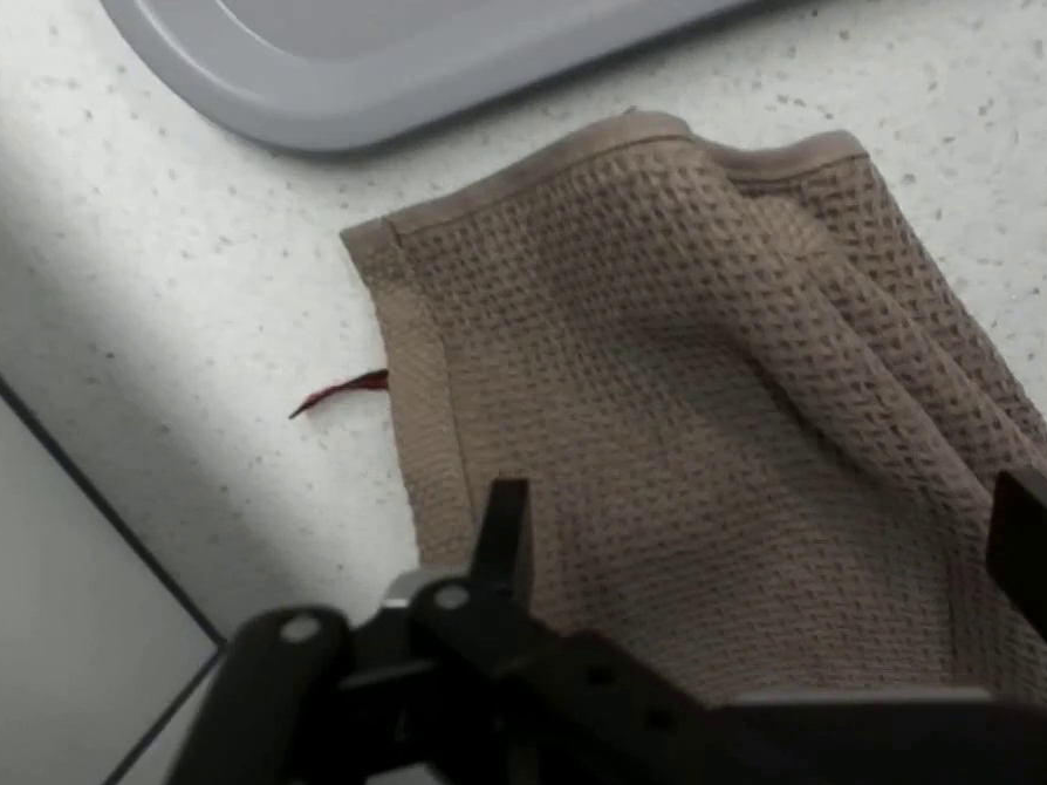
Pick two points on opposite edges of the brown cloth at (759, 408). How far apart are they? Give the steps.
True size ≈ 16.8 cm
Edge pixels: (392, 403), (1037, 412)
Apparent size = √((1037 - 392)² + (412 - 403)²) = 645 px
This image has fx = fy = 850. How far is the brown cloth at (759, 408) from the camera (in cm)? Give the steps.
Distance = focal length × true size / apparent size = 850 × 16.8 / 645 = 22.1 cm
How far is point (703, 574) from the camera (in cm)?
23.4
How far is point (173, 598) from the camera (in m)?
0.330
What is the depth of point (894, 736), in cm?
8.7
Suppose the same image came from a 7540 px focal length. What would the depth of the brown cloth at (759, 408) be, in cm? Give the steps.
Distance = focal length × true size / apparent size = 7540 × 16.8 / 645 = 196.4 cm
